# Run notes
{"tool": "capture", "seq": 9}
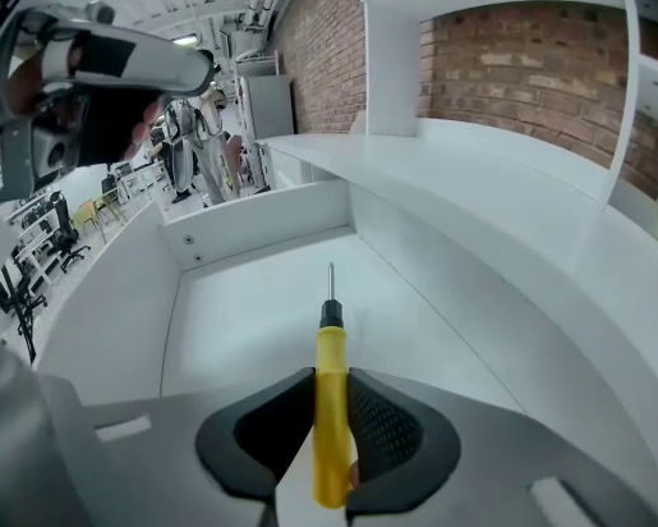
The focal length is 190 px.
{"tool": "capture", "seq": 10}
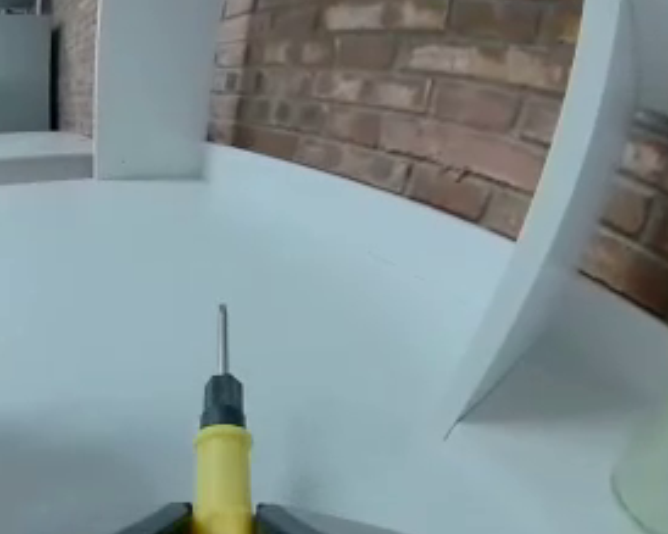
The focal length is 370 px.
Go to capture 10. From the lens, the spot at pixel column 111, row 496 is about 108 millimetres away.
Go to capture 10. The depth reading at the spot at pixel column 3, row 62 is 1647 millimetres.
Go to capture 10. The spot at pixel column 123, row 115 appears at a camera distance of 621 millimetres.
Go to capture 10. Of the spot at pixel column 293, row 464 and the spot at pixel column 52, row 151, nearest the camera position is the spot at pixel column 293, row 464.
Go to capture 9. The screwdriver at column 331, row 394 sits 94 millimetres from the camera.
